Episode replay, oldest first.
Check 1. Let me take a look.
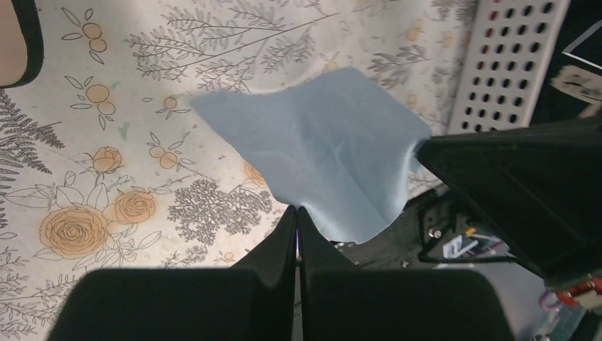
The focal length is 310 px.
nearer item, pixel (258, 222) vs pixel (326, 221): pixel (326, 221)
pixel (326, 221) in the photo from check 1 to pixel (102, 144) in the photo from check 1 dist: 6.3 in
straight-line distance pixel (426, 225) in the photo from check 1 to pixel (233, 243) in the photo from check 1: 9.1 in
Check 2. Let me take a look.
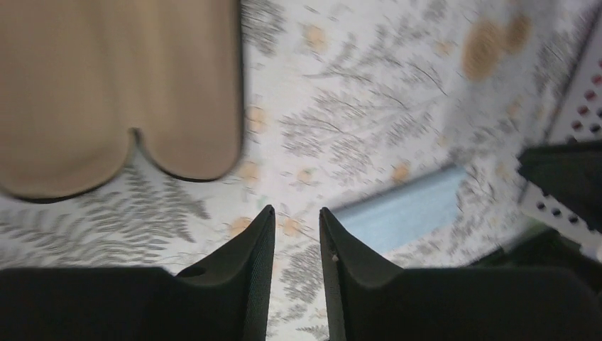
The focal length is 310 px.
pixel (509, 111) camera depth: 11.4 in
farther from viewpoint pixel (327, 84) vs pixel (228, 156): pixel (327, 84)
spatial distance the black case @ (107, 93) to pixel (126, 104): 0.4 in
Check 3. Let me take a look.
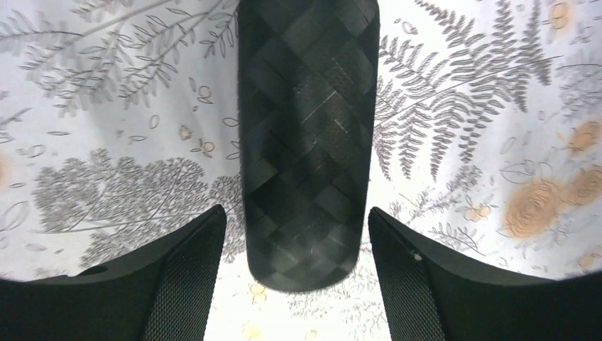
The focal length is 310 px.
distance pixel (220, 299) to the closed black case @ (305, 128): 5.3 in
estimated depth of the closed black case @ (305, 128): 5.0 in
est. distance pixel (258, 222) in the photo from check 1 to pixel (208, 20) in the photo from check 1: 6.5 in
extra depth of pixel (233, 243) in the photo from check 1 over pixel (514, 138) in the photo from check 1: 5.2 in
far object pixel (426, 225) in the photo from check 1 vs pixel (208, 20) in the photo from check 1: pixel (426, 225) in the photo from check 1
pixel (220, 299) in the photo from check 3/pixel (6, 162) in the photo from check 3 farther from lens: pixel (220, 299) in the photo from check 3
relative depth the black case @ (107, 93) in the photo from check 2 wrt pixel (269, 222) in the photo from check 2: 1.3 in
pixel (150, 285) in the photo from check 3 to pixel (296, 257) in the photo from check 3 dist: 3.3 in
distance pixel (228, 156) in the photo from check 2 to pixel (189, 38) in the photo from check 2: 2.7 in
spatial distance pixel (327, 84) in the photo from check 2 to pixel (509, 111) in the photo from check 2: 7.9 in
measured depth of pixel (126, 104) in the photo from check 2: 6.3 in
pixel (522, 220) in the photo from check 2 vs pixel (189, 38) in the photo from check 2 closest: pixel (189, 38) in the photo from check 2
